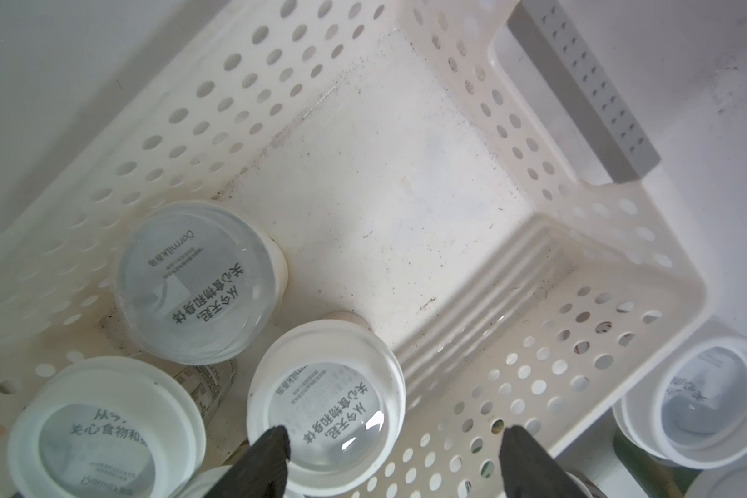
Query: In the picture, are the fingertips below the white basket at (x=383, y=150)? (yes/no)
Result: Yes.
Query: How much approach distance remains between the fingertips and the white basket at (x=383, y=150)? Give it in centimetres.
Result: 14.0cm from the fingertips.
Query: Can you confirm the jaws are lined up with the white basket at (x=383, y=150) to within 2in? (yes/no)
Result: No.
